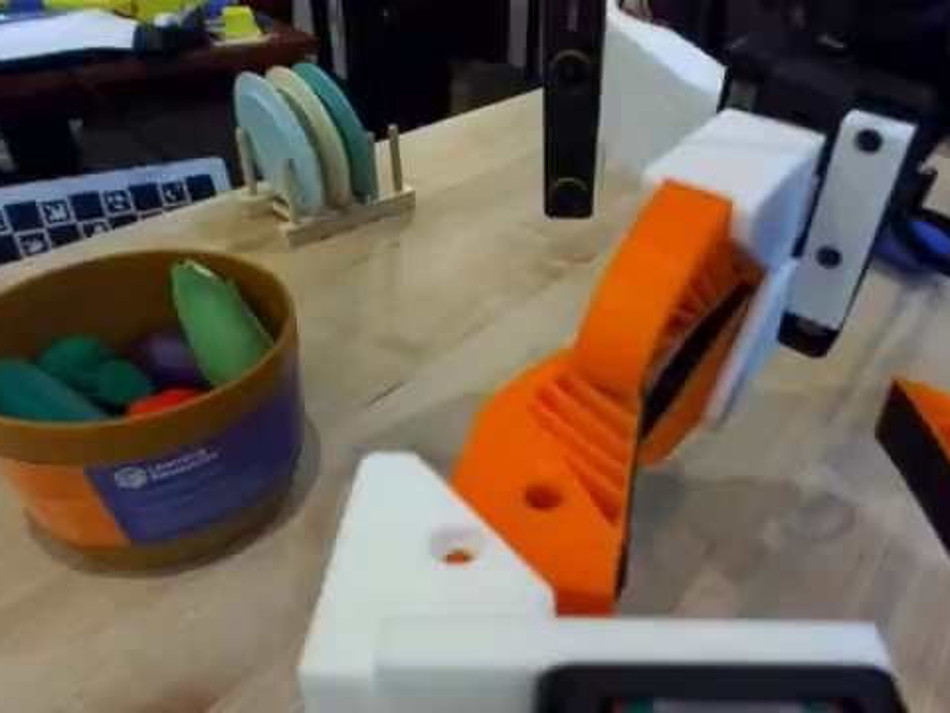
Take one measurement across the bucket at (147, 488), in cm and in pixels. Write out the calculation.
True size ≈ 15.5 cm
Edge pixels: (99, 258), (160, 565)
Apparent size = √((160 − 99)² + (565 − 258)²) = 313 px
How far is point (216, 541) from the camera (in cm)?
32.9
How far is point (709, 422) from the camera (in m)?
0.235
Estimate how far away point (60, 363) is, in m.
0.328
